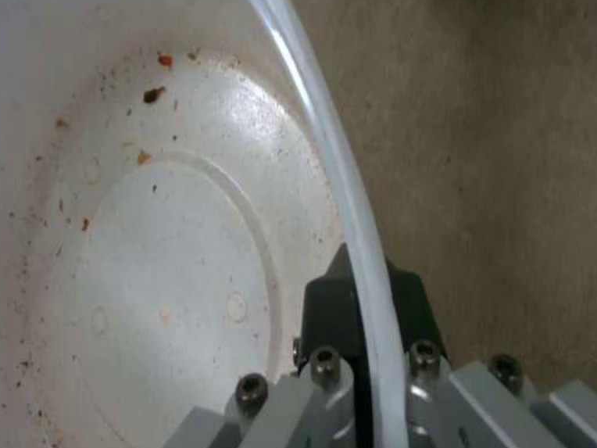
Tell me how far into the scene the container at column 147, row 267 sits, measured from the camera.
0.21 metres
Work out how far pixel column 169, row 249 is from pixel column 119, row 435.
0.08 metres
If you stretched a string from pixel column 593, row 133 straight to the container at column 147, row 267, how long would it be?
0.64 metres
